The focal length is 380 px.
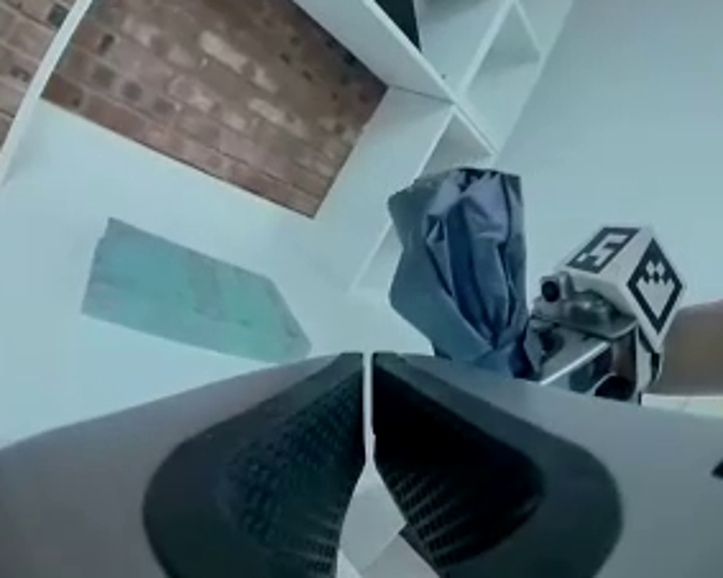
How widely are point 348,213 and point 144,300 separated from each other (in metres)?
0.648

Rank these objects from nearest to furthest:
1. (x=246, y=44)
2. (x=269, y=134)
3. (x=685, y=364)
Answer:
(x=685, y=364)
(x=246, y=44)
(x=269, y=134)

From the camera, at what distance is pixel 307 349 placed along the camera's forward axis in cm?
47.2

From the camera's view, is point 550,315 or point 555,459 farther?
point 550,315

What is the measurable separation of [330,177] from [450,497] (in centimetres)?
105.0

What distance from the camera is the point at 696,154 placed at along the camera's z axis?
0.896m

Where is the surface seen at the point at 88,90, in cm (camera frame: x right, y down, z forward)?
(-52.8, -34.2, 57.5)

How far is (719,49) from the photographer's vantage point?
829 millimetres

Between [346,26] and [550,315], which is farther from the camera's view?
[346,26]

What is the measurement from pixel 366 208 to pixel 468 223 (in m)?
0.713

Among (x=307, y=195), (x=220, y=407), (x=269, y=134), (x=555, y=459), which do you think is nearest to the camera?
(x=555, y=459)

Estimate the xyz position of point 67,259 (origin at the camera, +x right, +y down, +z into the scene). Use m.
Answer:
(-0.315, -0.014, 0.364)

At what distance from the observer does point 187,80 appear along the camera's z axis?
0.678 m

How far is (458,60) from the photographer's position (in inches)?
30.22

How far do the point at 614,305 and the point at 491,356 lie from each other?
0.104 m

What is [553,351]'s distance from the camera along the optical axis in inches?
10.49

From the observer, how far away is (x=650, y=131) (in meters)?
0.976

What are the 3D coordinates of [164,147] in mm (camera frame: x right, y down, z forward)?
(-426, -284, 734)

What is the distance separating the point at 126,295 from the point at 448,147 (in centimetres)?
99.3

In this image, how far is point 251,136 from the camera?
846 millimetres

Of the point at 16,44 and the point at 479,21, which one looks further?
the point at 479,21

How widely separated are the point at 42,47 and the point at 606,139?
1504 mm

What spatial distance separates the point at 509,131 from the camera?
0.996 m
